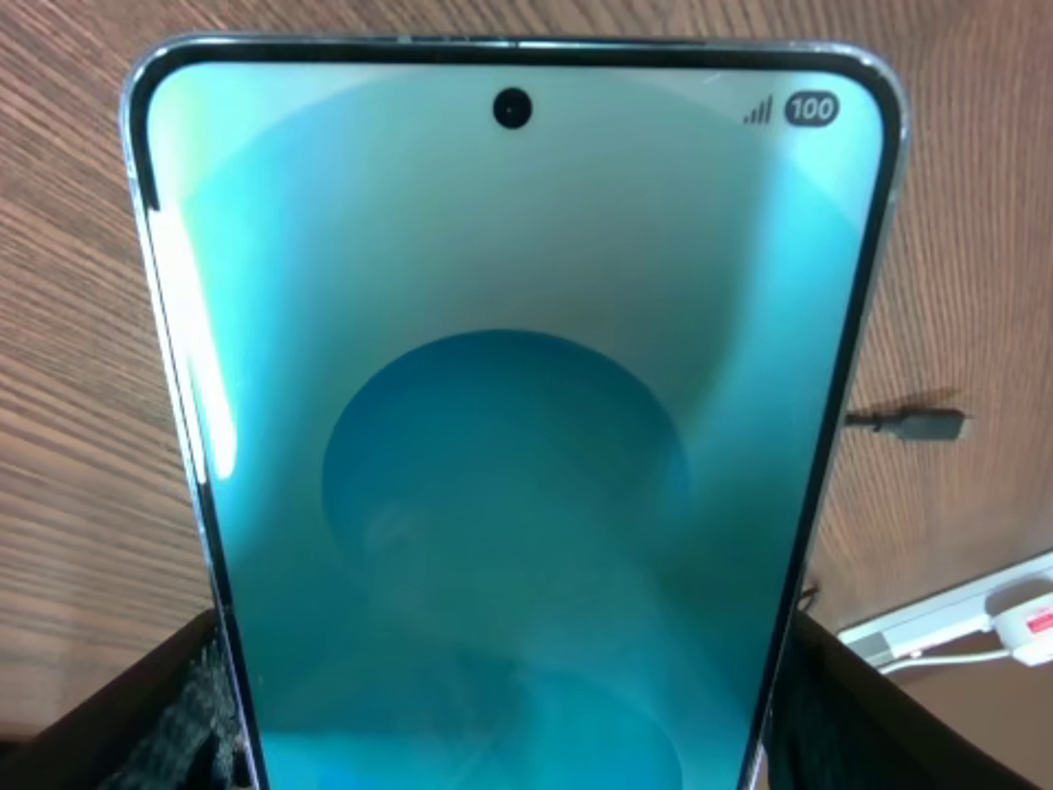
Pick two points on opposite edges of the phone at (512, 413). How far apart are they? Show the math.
Real span ≈ 7.0 cm
Edges: (176, 413), (839, 413)
Span in the image = 839 − 176 = 663 px
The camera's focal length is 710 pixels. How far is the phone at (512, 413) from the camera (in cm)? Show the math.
Distance from the camera = focal length × real span / span in the image = 710 × 7.0 / 663 = 7.5 cm
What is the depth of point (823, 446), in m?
0.076
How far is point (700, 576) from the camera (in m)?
0.083
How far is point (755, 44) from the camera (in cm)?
6.2
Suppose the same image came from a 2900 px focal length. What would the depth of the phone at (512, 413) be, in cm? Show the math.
Distance from the camera = focal length × real span / span in the image = 2900 × 7.0 / 663 = 30.6 cm
